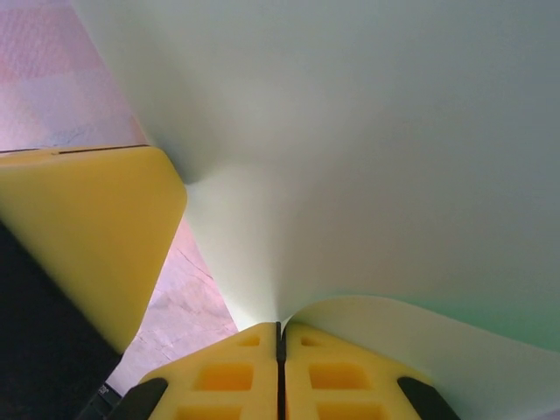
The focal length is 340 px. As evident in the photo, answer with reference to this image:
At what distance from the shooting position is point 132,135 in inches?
3.64

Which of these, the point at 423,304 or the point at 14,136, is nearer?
the point at 423,304

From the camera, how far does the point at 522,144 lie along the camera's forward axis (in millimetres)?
42

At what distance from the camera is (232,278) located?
9.8 centimetres

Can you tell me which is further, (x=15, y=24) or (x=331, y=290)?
(x=15, y=24)

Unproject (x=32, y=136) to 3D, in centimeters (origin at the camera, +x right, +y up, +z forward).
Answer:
(-9.7, 3.0, 13.5)

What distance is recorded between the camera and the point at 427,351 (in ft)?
0.212

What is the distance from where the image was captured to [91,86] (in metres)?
0.093

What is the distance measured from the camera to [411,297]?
63 mm

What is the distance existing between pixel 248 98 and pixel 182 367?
0.174 feet

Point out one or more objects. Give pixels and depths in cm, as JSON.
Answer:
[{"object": "sheet", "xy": [367, 131], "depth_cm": 5.3}]

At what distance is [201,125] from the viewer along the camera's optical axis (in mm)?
74

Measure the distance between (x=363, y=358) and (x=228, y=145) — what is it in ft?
0.170

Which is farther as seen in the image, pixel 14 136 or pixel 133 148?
pixel 14 136

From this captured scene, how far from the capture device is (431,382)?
0.218 feet

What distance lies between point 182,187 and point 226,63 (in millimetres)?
33

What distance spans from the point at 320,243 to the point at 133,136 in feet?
0.193

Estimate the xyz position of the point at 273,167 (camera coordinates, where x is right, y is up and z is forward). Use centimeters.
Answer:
(0.0, 0.9, 6.8)
